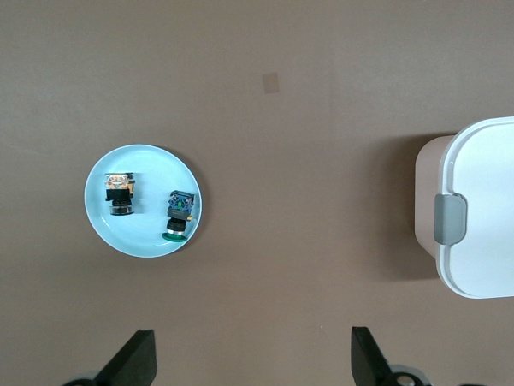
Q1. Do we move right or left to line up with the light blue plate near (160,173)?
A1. left

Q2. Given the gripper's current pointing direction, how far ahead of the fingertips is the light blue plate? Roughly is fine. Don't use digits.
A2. three hundred eighty-three millimetres

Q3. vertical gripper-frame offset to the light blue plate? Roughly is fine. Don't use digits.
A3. up by eighty-seven millimetres

